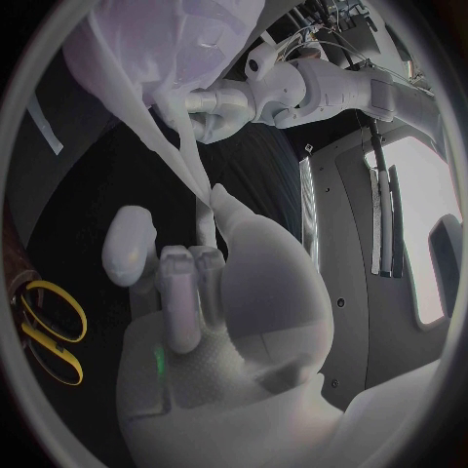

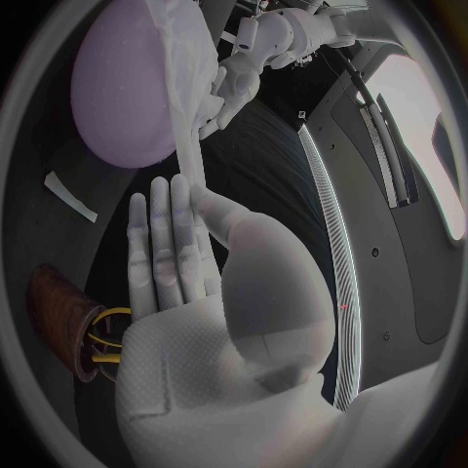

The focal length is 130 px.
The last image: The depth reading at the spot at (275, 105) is 184 centimetres.
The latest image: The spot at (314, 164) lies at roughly 162 centimetres from the camera.
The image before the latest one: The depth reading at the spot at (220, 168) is 79 centimetres.
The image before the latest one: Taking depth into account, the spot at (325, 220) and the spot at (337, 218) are 17 centimetres apart.
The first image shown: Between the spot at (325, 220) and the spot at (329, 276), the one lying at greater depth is the spot at (325, 220).
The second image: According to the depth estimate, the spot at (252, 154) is 106 centimetres from the camera.
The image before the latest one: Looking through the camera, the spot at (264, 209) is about 105 centimetres away.
